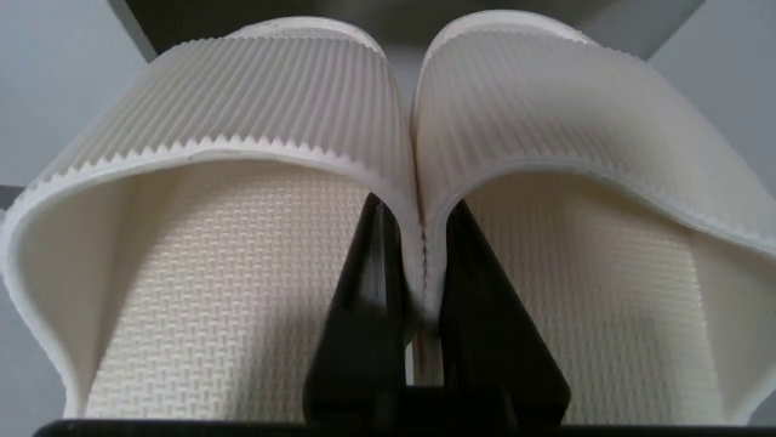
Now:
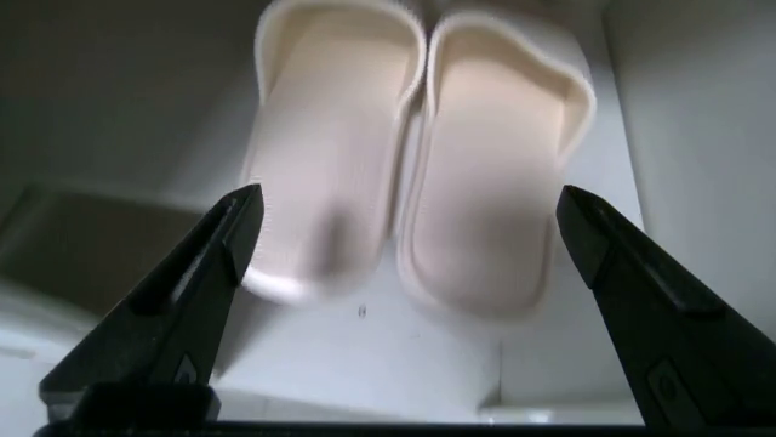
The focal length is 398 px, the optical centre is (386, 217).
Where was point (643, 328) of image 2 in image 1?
on the gripper
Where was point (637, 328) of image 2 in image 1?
on the gripper
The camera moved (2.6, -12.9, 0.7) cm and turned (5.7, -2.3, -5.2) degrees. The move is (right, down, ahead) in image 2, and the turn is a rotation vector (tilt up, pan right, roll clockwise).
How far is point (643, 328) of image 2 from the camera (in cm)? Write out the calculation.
Same point in image 1: it moves with the camera, so can't triangulate
Estimated depth ≈ 8.9 cm
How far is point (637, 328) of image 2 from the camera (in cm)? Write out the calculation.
Same point in image 1: it moves with the camera, so can't triangulate
Estimated depth ≈ 9.1 cm
